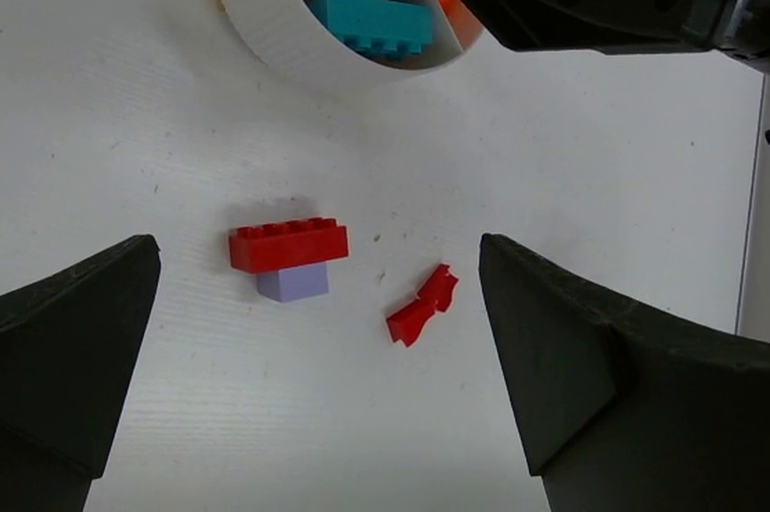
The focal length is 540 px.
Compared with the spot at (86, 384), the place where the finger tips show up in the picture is higher.
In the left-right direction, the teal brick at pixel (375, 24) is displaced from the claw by 26 millimetres right.
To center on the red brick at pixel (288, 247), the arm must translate left.
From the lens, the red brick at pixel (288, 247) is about 309 millimetres away.
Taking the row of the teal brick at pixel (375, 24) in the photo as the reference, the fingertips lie below it.
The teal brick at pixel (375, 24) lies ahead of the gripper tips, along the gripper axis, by 150 millimetres.
